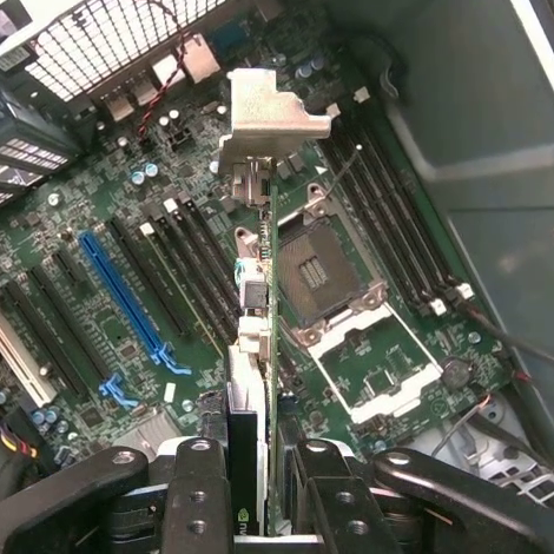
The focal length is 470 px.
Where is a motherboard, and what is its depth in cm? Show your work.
Location: (97, 295)
Endpoints: (31, 420), (413, 172)
Apparent size = √((413 − 31)² + (420 − 172)²) = 455 px
Real size ≈ 30.6 cm
Depth = focal length × real size ÷ apparent size = 470 × 30.6 ÷ 455 = 31.6 cm
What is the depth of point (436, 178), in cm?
29.3
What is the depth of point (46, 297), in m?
0.305
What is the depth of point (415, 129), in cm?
28.5
